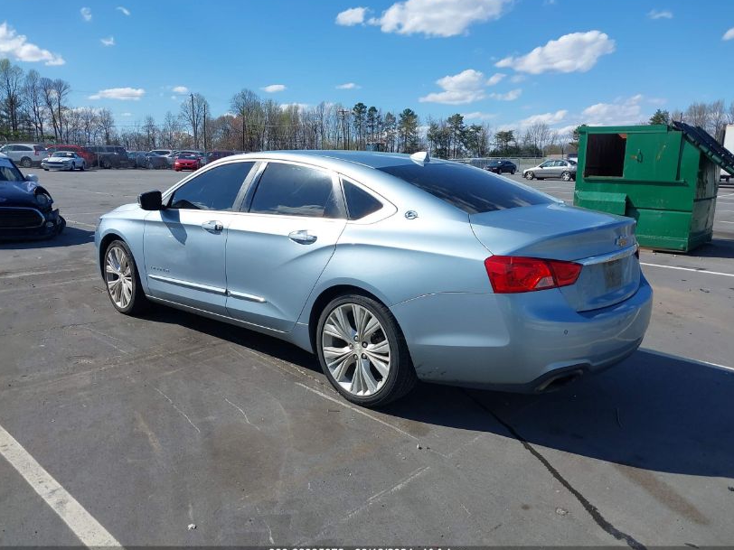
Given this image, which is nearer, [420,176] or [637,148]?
[420,176]

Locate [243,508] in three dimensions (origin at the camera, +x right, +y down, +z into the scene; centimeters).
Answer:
(-59, 112, 278)

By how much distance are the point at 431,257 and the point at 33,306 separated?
4887 millimetres

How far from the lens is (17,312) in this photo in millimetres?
5976

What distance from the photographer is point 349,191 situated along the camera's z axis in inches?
156

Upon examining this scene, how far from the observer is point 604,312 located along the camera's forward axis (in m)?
3.35

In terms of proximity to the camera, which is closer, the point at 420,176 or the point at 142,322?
the point at 420,176

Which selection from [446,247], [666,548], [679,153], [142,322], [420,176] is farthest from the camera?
[679,153]

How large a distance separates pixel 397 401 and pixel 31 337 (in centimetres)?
342

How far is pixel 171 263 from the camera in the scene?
16.7 feet

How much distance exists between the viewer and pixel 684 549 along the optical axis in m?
2.52

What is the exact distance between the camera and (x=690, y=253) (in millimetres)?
10365

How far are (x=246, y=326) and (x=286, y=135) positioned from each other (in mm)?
77826

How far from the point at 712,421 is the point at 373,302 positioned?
2337mm

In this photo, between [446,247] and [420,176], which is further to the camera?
[420,176]

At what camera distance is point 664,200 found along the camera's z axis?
33.1ft

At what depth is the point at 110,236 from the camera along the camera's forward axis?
5.84 m

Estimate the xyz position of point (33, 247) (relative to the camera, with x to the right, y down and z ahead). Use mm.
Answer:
(-5757, -469, 10098)

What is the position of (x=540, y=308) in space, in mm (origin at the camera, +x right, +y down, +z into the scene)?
(930, 180, 3115)

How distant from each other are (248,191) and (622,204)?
804 cm

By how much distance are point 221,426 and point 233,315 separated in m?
1.20

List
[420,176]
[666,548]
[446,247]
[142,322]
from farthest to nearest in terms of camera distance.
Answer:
[142,322] → [420,176] → [446,247] → [666,548]

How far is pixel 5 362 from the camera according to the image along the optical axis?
4559 mm
